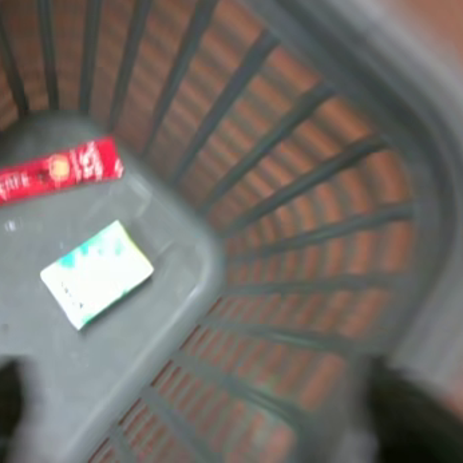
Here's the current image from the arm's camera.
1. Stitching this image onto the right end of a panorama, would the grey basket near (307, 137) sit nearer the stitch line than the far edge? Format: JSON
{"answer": "no"}
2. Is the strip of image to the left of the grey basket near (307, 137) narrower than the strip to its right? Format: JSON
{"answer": "no"}
